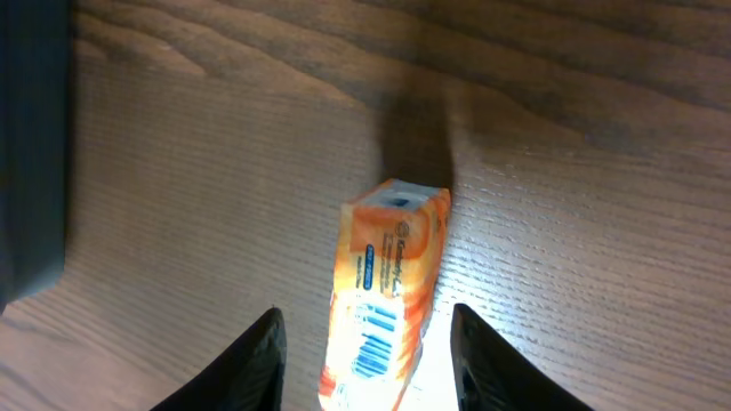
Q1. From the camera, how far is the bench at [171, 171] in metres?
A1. 0.188

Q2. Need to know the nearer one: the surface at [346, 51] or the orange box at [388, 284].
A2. orange box at [388, 284]

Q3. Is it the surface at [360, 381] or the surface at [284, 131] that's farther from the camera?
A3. surface at [284, 131]

